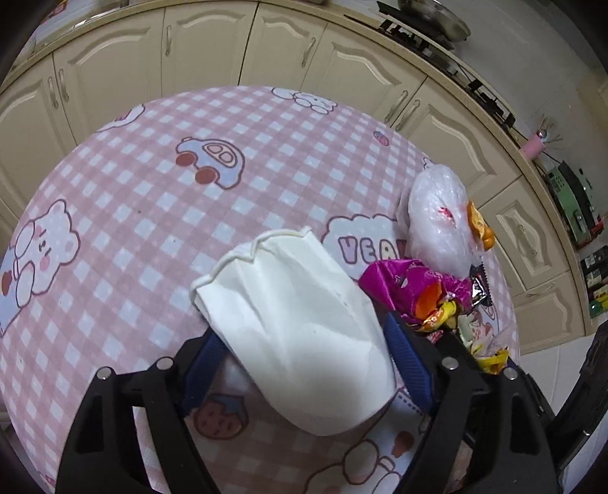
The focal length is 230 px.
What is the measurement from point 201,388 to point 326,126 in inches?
9.63

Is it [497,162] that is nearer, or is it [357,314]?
[357,314]

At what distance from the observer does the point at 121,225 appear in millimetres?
117

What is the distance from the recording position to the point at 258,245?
101mm

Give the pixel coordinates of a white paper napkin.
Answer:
[296,342]

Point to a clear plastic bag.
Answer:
(437, 217)

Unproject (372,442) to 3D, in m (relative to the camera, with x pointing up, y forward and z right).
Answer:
(-0.121, 0.110, 0.043)

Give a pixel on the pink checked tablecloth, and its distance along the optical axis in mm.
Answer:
[133,190], 128 mm

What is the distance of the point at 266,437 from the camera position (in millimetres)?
97

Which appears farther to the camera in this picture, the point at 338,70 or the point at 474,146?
the point at 338,70

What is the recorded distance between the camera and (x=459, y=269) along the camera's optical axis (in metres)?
0.138

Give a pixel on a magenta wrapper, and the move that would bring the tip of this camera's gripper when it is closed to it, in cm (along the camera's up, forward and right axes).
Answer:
[403, 281], offset (1.8, 0.0, 5.8)

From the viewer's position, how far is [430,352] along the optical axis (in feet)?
0.247

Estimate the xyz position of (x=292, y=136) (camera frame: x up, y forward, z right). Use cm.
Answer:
(10.8, 19.5, -1.3)

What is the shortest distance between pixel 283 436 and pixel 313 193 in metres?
0.165

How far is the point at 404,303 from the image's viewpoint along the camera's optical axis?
0.127m

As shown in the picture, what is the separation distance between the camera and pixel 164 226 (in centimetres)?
12.7

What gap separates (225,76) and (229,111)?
1.055 meters

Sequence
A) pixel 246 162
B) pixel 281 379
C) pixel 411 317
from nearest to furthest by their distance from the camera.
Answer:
pixel 281 379 < pixel 411 317 < pixel 246 162

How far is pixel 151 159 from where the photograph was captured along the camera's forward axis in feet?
0.466

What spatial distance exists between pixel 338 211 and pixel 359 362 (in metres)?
0.118
